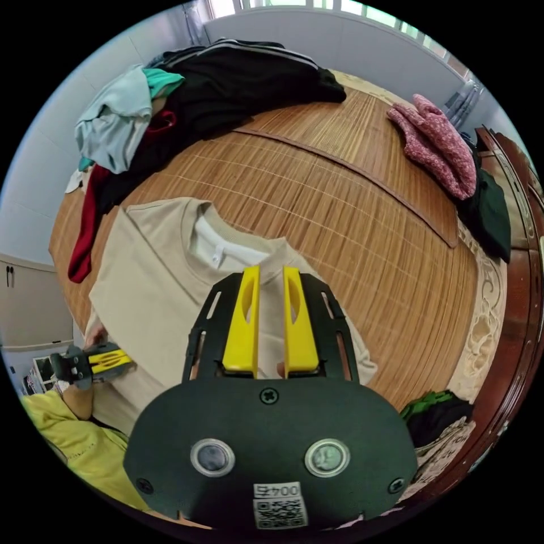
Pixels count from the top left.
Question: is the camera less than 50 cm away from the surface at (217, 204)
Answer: yep

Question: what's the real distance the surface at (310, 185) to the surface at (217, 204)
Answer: approx. 18 cm

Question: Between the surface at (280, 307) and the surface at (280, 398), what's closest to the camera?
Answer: the surface at (280, 398)

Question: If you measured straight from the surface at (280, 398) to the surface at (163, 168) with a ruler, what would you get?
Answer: approx. 48 cm

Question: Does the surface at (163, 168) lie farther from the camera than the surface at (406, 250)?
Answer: yep

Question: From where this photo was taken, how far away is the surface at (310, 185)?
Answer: approx. 27 cm

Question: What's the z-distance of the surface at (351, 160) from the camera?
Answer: approx. 26 cm

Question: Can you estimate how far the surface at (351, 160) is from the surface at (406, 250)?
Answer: approx. 22 cm

